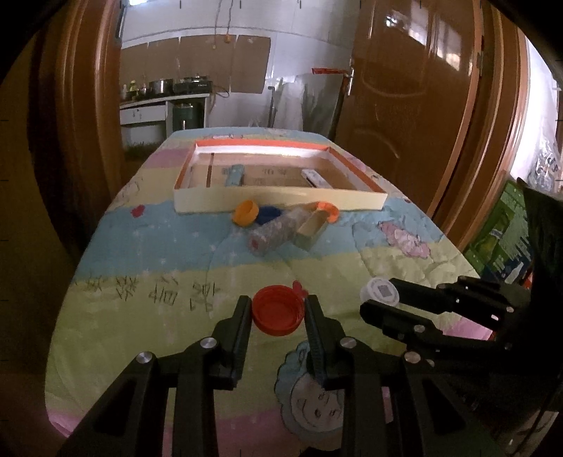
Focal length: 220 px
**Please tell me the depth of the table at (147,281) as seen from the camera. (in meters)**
It's roughly 0.161 meters from the lens.

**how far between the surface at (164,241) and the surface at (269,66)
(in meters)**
Just about 2.257 meters.

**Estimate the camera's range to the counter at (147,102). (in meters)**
Close to 1.141 meters.

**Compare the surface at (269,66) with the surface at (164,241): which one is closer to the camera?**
The surface at (164,241) is closest.

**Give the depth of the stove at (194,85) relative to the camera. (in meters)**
About 1.201 meters from the camera.

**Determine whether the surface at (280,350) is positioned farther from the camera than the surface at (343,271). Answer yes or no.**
no

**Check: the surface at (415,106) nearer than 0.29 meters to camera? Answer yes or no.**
no

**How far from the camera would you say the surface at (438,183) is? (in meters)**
Maybe 0.521 meters.

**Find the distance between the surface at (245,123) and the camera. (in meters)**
Maybe 1.894 meters.

